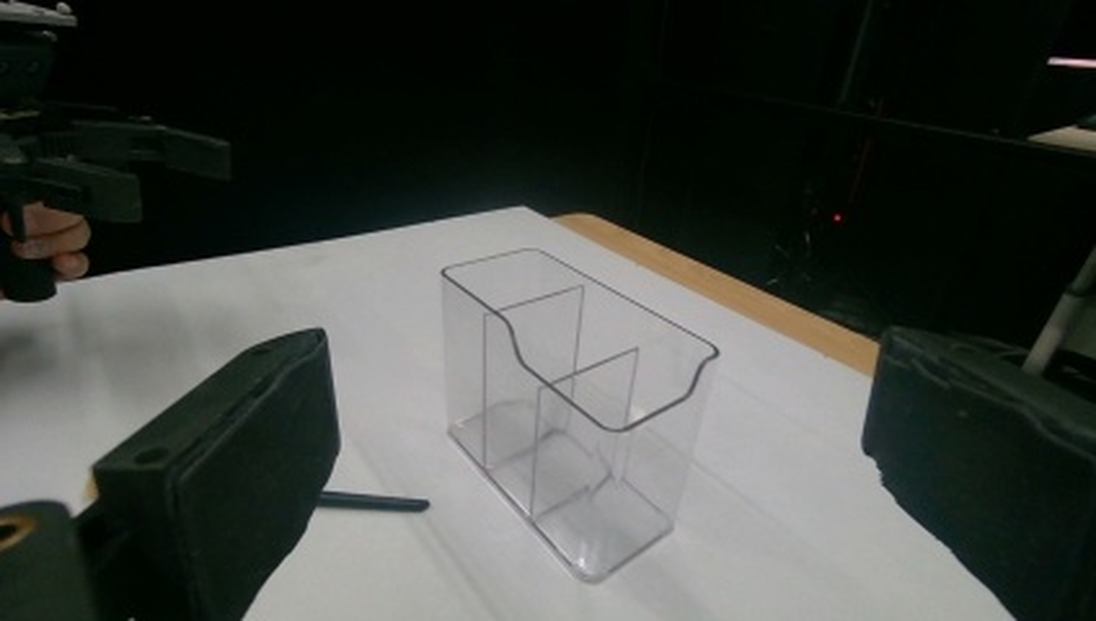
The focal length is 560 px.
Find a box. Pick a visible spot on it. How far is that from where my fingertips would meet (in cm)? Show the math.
Where the fingertips would meet: at (591, 343), depth ≈ 11.2 cm
Box: at (606, 459), depth ≈ 20.8 cm
Forward = object depth - fingertip depth = 20.8 - 11.2 = 9.6 cm
Right of the fingertips ≈ 1.3 cm
Down from the fingertips ≈ 4.8 cm
Straight-line distance = √(forward² + right² + down²) = √(9.6² + 1.3² + 4.8²) = 10.8 cm
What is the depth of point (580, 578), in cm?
24.6
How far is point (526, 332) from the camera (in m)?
0.27
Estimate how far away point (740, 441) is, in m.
0.33
